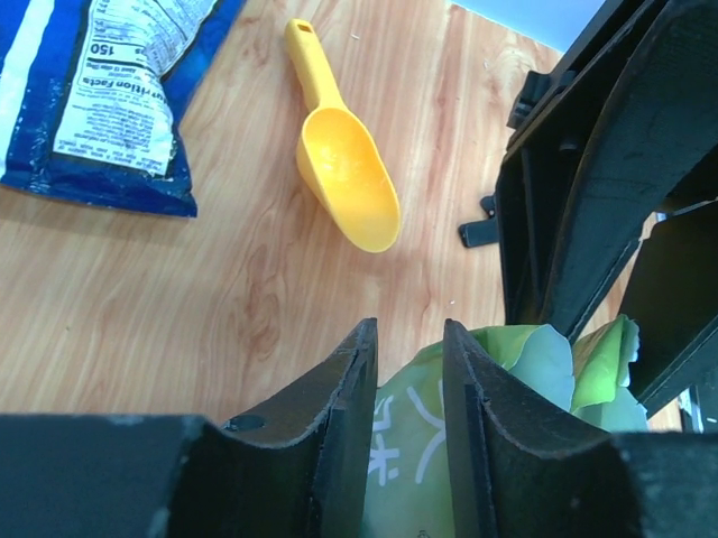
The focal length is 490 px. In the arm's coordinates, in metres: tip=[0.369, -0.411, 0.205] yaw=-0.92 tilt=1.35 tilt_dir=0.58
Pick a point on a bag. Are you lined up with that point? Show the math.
Bag: at (66, 77)
Where the gripper would land if it went straight down: (318, 422)
Error right in the image ≈ -0.172 m
Error up in the image ≈ 0.171 m
Image right, in the arm's axes = (cos(yaw), sin(yaw)) = (cos(-0.92), sin(-0.92)) = (0.606, -0.796)
Image up, in the arm's axes = (-sin(yaw), cos(yaw)) = (0.796, 0.606)
Move = error right · image right + error up · image up = -0.172 · (0.606, -0.796) + 0.171 · (0.796, 0.606) = (0.032, 0.241) m
New position = tip + move = (0.369, -0.411) + (0.032, 0.241) = (0.401, -0.170) m
Length of the move = √(0.032² + 0.241²) = 0.243 m
Lined up (within 0.02 m)? 0.243 ≥ 0.02, so no
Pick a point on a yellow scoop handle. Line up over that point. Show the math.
Yellow scoop handle: at (307, 55)
Where the gripper would land if it went straight down: (318, 422)
Error right in the image ≈ -0.040 m
Error up in the image ≈ 0.273 m
Image right, in the arm's axes = (cos(yaw), sin(yaw)) = (cos(-0.92), sin(-0.92)) = (0.606, -0.796)
Image up, in the arm's axes = (-sin(yaw), cos(yaw)) = (0.796, 0.606)
Move = error right · image right + error up · image up = -0.040 · (0.606, -0.796) + 0.273 · (0.796, 0.606) = (0.193, 0.197) m
New position = tip + move = (0.369, -0.411) + (0.193, 0.197) = (0.562, -0.214) m
Length of the move = √(0.193² + 0.197²) = 0.276 m
Lined up already (within 0.02 m)? 0.276 ≥ 0.02, so no
